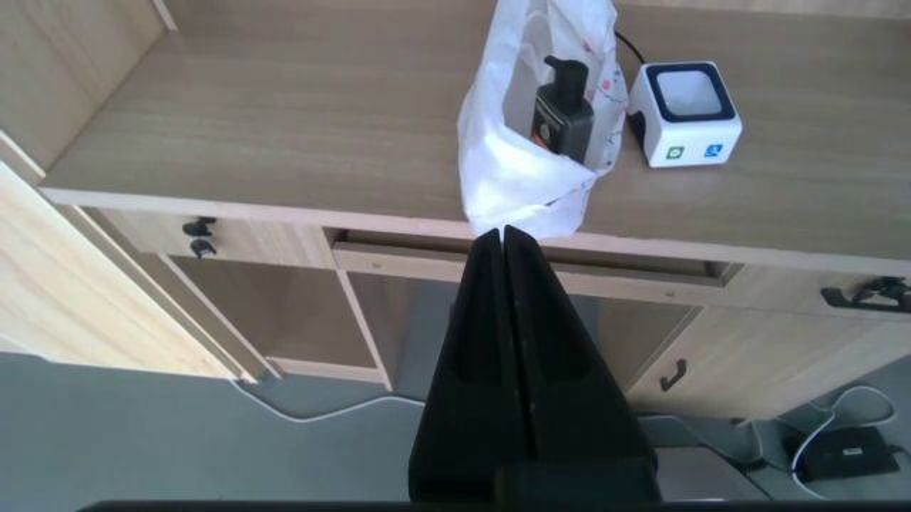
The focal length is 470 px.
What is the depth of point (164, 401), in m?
1.116
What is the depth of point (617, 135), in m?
0.507
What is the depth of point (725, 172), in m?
0.541
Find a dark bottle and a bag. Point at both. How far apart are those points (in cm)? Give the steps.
Dark bottle: at (564, 114), depth ≈ 45.1 cm
Bag: at (527, 185), depth ≈ 42.5 cm
Difference across the image ≈ 8.4 cm
Depth difference = 45.1 − 42.5 = 2.6 cm
Total distance = √(difference across the image² + depth difference²) = √(8.4² + 2.6²) = 8.8 cm
